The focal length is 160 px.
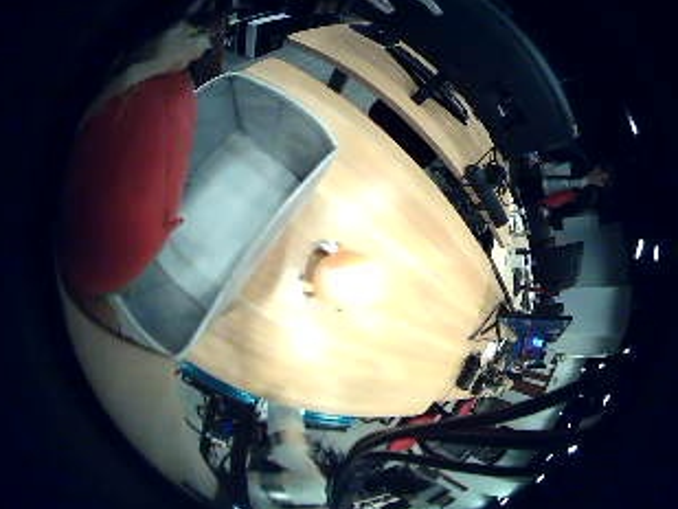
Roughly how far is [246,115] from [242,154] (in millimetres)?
81

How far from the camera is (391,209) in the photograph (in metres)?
0.395

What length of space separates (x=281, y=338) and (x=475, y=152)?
90.2cm

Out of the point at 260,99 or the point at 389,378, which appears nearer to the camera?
the point at 260,99

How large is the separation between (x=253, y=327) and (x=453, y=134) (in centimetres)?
81.8

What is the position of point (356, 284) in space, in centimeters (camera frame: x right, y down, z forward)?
(2.7, 4.7, 25.4)

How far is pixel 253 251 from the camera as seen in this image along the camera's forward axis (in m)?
0.161

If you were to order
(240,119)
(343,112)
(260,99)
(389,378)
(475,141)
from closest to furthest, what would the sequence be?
(260,99) < (240,119) < (343,112) < (389,378) < (475,141)

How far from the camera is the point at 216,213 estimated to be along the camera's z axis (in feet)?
0.846

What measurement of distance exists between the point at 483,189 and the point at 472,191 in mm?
48

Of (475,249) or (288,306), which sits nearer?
(288,306)

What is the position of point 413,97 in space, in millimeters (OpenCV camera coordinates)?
(221, -478, 330)

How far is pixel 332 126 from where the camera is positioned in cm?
33.8

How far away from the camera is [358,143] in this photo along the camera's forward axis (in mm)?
362

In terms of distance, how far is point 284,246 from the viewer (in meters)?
0.318

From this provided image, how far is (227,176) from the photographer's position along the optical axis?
0.259 metres

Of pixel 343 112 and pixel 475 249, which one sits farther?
pixel 475 249

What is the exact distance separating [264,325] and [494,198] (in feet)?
2.534

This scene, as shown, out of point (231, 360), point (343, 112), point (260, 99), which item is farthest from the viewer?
point (343, 112)

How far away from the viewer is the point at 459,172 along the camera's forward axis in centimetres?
40.6

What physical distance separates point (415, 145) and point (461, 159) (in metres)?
0.344

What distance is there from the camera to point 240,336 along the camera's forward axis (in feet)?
0.962

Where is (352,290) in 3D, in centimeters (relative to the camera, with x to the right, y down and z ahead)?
(2.0, 5.7, 25.5)
